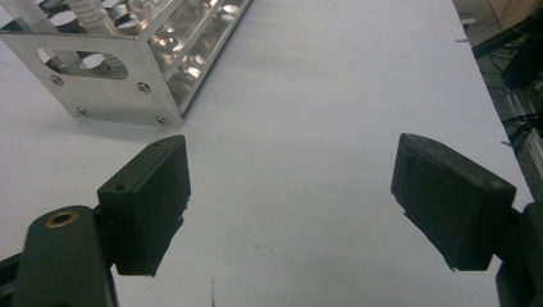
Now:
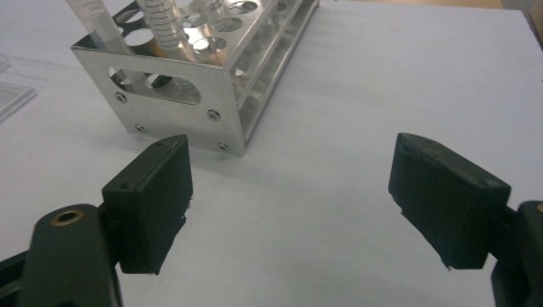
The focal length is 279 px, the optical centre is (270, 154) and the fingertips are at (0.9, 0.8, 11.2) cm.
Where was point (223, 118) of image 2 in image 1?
[152, 89]
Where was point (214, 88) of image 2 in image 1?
[136, 60]
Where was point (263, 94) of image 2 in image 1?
[199, 70]
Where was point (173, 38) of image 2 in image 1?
[93, 14]
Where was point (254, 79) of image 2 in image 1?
[183, 53]
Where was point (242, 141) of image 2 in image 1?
[177, 112]
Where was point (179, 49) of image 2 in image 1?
[102, 25]
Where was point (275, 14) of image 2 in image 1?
out of view
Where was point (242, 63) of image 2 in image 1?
[174, 41]
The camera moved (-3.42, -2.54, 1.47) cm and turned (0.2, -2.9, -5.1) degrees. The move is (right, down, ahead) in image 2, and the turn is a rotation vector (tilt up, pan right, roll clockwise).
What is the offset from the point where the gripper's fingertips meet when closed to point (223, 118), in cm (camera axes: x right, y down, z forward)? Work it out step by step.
Match in image 1: (152, 89)
Lens distortion: small
Corrected for the turn = (152, 89) rotated by (-0.2, 2.9, 5.1) degrees = (174, 82)
Parallax in x = 174 - 223 = -49 px
Pixels from centre = 174 - 270 = -96 px
Depth = (focal length * move right - pixels from centre * move ahead) / parallax = (279 * (-3.42) - (-96) * 1.47) / (-49) = (-954.18 - (-141.12)) / (-49) = -813.06 / (-49) = 16.6 cm
Right of the camera = (x - centre x) * depth / focal length = (223 - 270) * 16.6 / 279 = -2.8 cm
Down from the camera = (y - centre y) * depth / focal length = (118 - 154) * 16.6 / 279 = -2.1 cm
From the fingertips = (right, down, depth) - fingertips = (-2.8, -2.1, 16.6) - (0.9, 0.8, 11.2) = (-3.7, -2.9, 5.4) cm
Between the fingers? no
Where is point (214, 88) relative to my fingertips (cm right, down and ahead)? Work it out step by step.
Match in image 1: (136, 60)
Lens distortion: small
Corrected for the turn = (136, 60) rotated by (-0.2, 2.9, 5.1) degrees = (162, 52)
Parallax in x = 162 - 214 = -52 px
Pixels from centre = 162 - 270 = -108 px
Depth = (focal length * move right - pixels from centre * move ahead) / parallax = (279 * (-3.42) - (-108) * 1.47) / (-52) = (-954.18 - (-158.76)) / (-52) = -795.42 / (-52) = 15.3 cm
Right of the camera = (x - centre x) * depth / focal length = (214 - 270) * 15.3 / 279 = -3.1 cm
Down from the camera = (y - centre y) * depth / focal length = (88 - 154) * 15.3 / 279 = -3.6 cm
From the fingertips = (right, down, depth) - fingertips = (-3.1, -3.6, 15.3) - (0.9, 0.8, 11.2) = (-4.0, -4.4, 4.1) cm
Between the fingers? no
